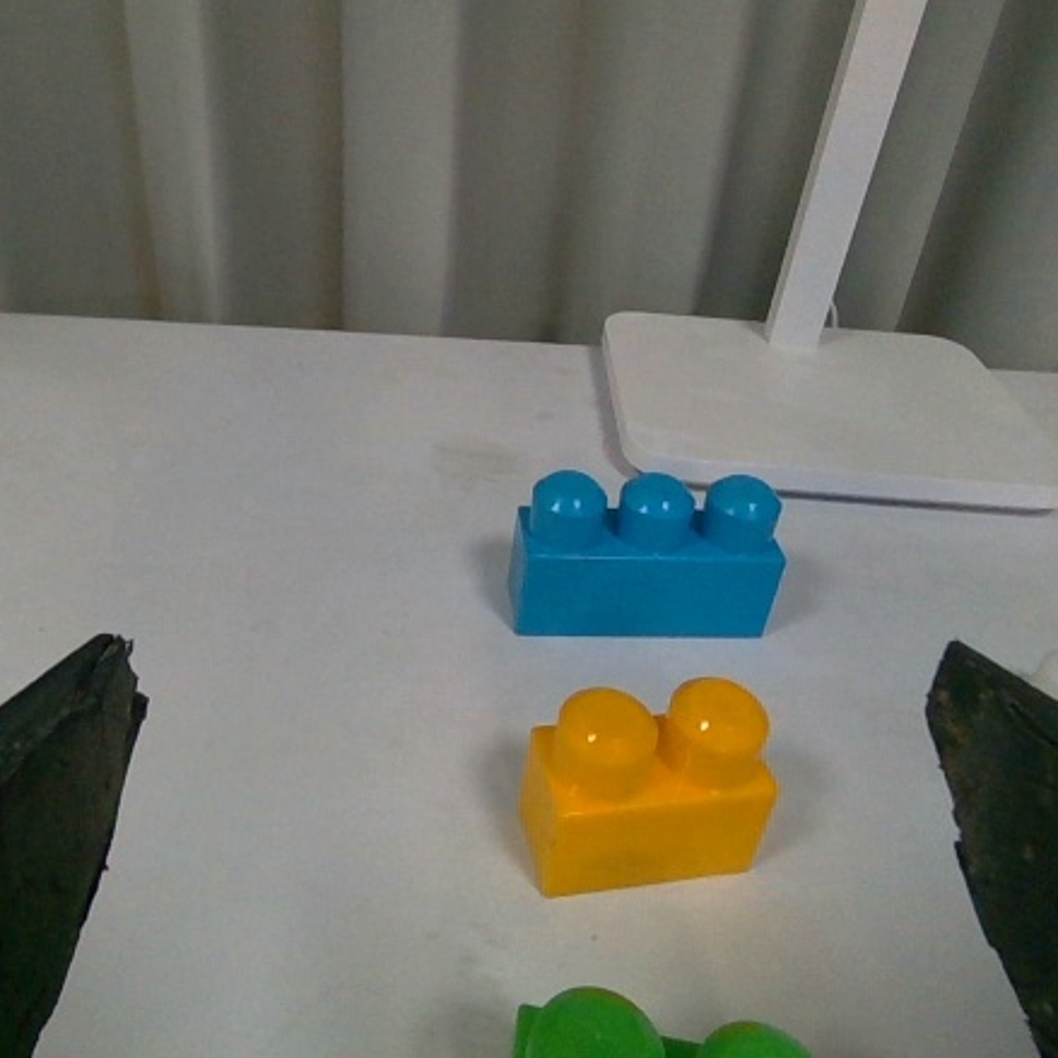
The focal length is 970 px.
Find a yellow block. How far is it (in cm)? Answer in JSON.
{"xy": [635, 798], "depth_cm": 25.8}
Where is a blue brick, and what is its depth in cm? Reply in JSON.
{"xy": [651, 565], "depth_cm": 35.0}
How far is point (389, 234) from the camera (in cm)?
62.0
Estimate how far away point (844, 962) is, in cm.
26.3
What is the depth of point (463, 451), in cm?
48.0
